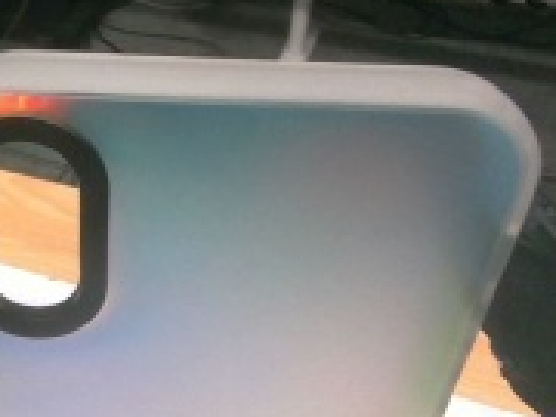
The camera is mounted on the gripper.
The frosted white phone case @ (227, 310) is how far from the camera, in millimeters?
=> 83 mm
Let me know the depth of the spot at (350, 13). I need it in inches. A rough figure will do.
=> 77 in
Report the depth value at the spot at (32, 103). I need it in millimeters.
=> 65 mm
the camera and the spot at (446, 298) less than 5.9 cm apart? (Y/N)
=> N
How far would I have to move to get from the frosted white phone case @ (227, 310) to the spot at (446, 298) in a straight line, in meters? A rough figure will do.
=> 0.03 m
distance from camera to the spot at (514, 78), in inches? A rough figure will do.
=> 70 in
